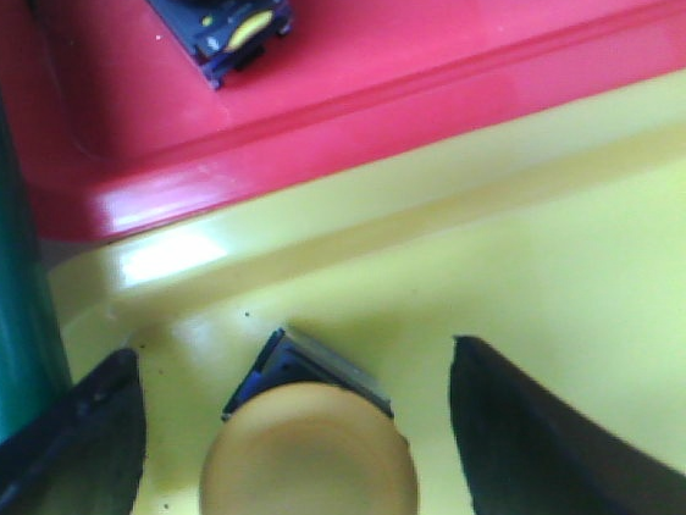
Is the yellow tray at [530, 234] positioned less than 20 cm from the arm's fingertips?
(a) No
(b) Yes
(b)
What lateral and vertical jog brings the TCP onto the line toward the red tray at [419, 45]?
(a) left: 3.6 cm and down: 5.8 cm
(b) right: 3.6 cm and up: 5.8 cm
(c) right: 3.6 cm and down: 5.8 cm
(d) left: 3.6 cm and up: 5.8 cm
(b)
If the gripper moves 24 cm in the direction it points, is it still short of the red tray at [419, 45], or not?
(a) No
(b) Yes
(a)
Euclidean distance, fingertips → the yellow button at [308, 460] in cm?
1.5 cm.
